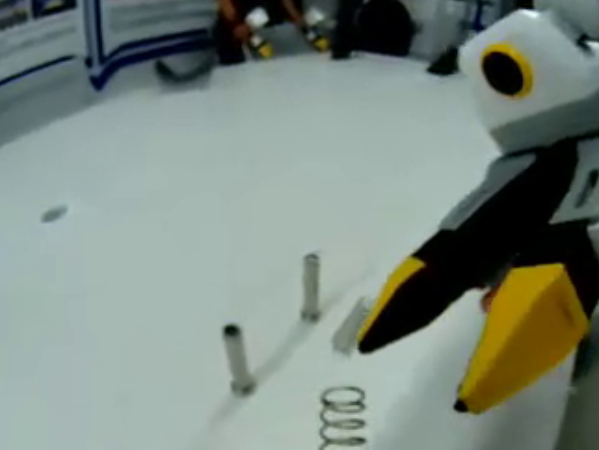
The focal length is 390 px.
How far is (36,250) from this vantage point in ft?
1.302

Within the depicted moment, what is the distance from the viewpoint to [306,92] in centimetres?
96.0

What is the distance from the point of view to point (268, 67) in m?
1.286

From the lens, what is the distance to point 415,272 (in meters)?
0.159

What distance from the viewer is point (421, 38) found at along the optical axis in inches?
82.89

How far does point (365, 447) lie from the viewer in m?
0.213

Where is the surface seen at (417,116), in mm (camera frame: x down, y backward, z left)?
(-246, -820, -252)

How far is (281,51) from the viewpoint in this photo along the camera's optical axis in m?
1.614

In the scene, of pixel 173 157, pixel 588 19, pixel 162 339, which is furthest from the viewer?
pixel 173 157

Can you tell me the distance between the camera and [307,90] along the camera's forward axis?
0.986m

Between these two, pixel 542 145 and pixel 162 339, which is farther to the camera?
pixel 162 339

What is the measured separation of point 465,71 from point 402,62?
1.587 meters

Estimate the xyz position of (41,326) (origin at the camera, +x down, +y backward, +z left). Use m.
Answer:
(0.080, -0.296, 0.237)

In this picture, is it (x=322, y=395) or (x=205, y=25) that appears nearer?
(x=322, y=395)

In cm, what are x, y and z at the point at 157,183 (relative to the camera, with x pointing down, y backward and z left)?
(-6.3, -52.2, 19.6)

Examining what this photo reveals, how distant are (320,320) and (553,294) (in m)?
0.222

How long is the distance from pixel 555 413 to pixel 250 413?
0.727 feet

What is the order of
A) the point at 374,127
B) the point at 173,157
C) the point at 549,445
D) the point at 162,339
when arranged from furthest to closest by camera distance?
the point at 374,127
the point at 173,157
the point at 162,339
the point at 549,445

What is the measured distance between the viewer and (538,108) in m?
0.149

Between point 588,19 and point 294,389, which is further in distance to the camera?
point 294,389

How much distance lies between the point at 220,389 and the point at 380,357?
0.389ft

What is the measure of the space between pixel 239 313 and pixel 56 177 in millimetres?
467

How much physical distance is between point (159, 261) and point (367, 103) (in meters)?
0.673
